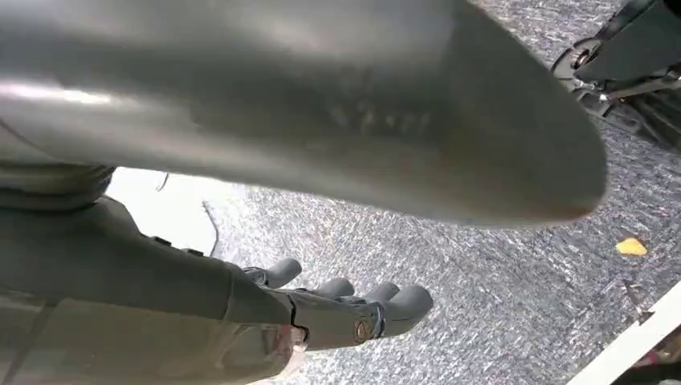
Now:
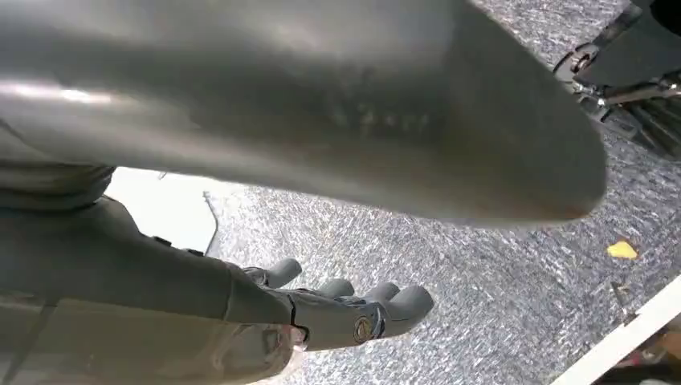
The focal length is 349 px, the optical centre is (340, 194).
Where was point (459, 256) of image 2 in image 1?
[465, 258]
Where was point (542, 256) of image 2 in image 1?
[549, 255]
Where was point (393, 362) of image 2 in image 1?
[401, 369]
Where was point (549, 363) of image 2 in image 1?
[561, 365]
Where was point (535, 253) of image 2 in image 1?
[542, 252]
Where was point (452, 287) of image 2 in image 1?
[458, 290]
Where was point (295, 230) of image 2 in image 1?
[297, 237]
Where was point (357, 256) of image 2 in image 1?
[360, 261]
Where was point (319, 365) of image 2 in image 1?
[325, 374]
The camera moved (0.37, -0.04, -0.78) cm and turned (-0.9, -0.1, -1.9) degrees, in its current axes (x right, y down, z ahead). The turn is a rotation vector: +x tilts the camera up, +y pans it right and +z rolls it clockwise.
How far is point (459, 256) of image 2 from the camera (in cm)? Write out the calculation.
Same point in image 1: (465, 258)
Lens distortion: small
Corrected for the turn = (465, 258) rotated by (0.9, 0.1, 1.9) degrees = (463, 256)
Disparity in x = 463 - 459 = 4 px, too small to triangulate
Depth ≈ 62.4 cm
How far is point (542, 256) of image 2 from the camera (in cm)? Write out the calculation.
Same point in image 1: (549, 255)
Lens distortion: small
Corrected for the turn = (549, 255) rotated by (0.9, 0.1, 1.9) degrees = (547, 256)
Disparity in x = 547 - 542 = 5 px, too small to triangulate
Depth ≈ 52.9 cm
